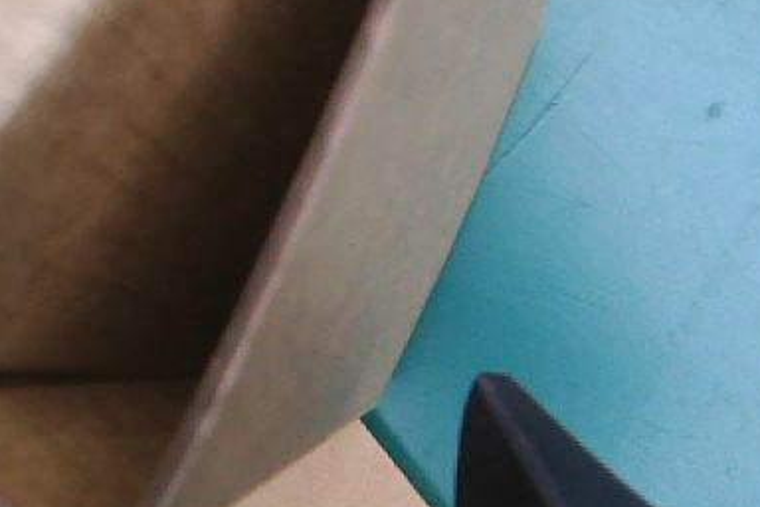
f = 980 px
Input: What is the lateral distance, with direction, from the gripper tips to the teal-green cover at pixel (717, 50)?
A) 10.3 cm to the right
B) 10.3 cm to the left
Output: A
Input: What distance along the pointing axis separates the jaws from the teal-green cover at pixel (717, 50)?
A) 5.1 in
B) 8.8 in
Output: A
